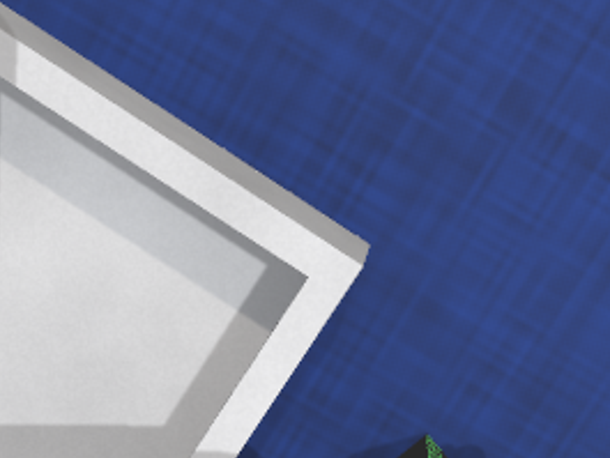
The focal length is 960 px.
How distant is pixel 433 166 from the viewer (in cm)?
19.0

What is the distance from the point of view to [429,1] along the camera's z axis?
186mm

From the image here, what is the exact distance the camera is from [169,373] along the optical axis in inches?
7.83

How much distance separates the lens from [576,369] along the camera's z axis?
192 millimetres

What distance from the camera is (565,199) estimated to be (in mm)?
188

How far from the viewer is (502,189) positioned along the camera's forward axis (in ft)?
0.621

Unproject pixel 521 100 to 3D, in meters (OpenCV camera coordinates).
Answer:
(0.042, -0.025, 0.186)

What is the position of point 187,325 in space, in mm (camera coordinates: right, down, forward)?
(-24, 20, 197)

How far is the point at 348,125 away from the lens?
7.52 inches

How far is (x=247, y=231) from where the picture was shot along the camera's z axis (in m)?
0.170

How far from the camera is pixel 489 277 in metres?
0.192
